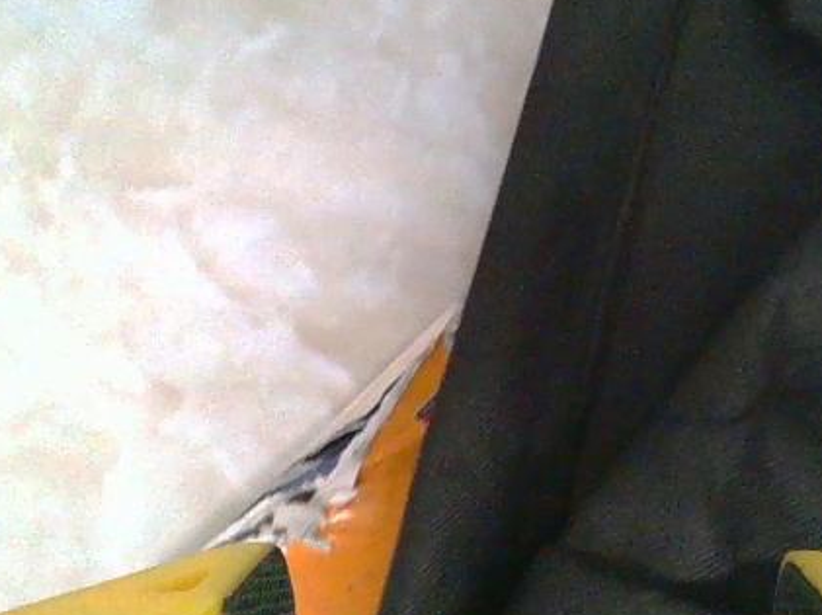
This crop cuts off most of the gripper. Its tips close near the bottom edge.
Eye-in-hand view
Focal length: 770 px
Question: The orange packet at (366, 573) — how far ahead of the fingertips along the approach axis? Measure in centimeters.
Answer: ~11.0 centimeters

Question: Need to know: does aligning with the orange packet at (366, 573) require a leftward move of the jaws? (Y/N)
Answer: Y

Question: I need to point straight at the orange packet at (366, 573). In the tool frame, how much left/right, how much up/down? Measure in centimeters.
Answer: 5.2 centimeters to the left, then 10.9 centimeters down

